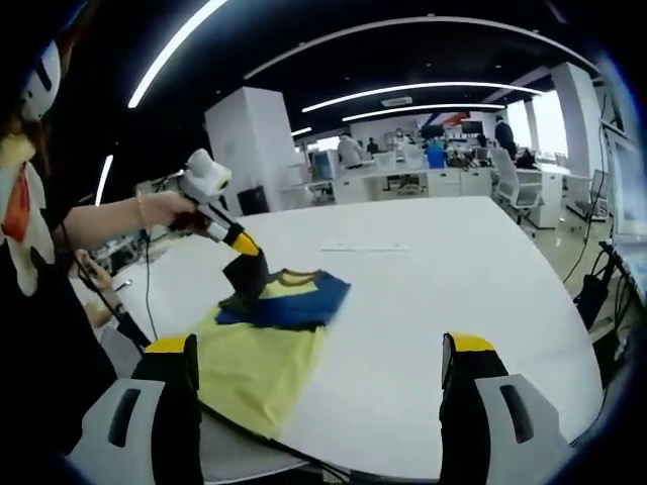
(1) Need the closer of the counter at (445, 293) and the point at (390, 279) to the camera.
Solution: The counter at (445, 293) is in front.
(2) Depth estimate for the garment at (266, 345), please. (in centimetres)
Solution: It's 37.4 cm away.
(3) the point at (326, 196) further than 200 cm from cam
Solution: Yes
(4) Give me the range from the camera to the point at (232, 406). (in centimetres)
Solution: Somewhere near 24.5 cm.
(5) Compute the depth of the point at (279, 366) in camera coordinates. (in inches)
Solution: 12.5 in from the camera.
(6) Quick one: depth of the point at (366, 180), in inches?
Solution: Its depth is about 104.6 in.
